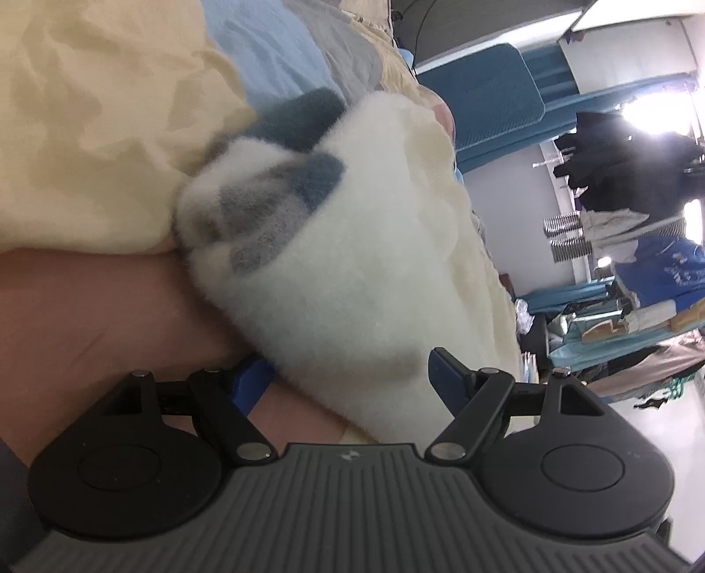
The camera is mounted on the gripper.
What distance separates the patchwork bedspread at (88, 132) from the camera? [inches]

The patchwork bedspread at (88, 132) sits about 3.5 in away.

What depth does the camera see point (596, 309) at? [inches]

59.9 in, roughly.

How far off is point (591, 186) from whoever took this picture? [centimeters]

Point (591, 186) sits about 113.0 cm away.

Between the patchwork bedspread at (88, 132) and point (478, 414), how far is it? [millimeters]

~163 mm

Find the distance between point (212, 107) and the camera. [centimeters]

About 16.2 cm from the camera.

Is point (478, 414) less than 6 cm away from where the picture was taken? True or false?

false

